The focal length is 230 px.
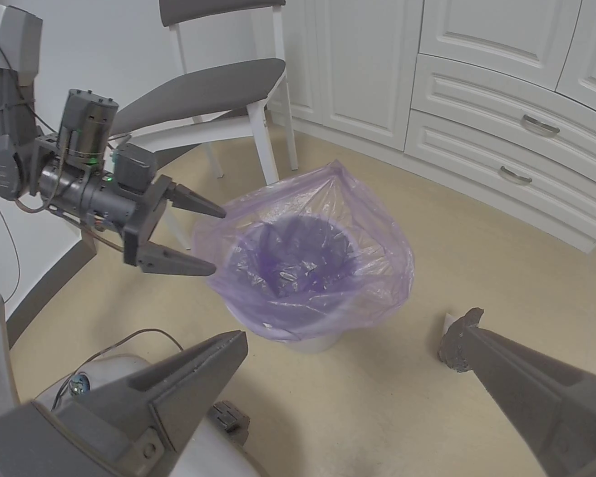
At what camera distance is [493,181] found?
58.2 cm

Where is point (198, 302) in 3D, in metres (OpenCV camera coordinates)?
(-0.274, 0.175, 0.634)

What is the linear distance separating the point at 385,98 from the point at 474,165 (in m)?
0.384

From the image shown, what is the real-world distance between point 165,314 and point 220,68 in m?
0.698

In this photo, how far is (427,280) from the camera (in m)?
0.550

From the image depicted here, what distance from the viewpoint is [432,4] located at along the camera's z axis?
0.372 meters

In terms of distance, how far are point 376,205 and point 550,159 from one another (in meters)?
0.607

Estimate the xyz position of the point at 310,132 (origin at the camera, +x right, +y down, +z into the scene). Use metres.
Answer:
(0.047, -0.517, 1.090)

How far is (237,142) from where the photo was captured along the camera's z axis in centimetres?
119.8

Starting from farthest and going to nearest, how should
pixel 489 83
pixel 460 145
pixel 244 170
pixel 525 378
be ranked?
pixel 244 170 > pixel 460 145 > pixel 489 83 > pixel 525 378

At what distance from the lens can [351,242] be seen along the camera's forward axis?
0.383 meters

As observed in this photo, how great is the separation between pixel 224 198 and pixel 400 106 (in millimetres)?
717

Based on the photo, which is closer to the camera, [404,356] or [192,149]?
[404,356]

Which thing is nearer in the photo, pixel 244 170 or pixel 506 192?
pixel 506 192

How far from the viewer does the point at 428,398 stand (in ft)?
1.274

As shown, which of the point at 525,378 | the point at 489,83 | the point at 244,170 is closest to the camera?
the point at 525,378

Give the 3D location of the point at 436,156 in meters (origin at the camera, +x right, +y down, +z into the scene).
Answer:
(0.473, -0.283, 0.688)

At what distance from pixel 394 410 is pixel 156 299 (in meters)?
0.676

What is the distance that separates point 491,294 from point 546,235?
0.377 m

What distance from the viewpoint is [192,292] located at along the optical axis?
65.8 cm

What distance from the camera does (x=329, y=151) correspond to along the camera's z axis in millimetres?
996

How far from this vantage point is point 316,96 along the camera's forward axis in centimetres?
89.5

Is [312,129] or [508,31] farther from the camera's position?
[312,129]
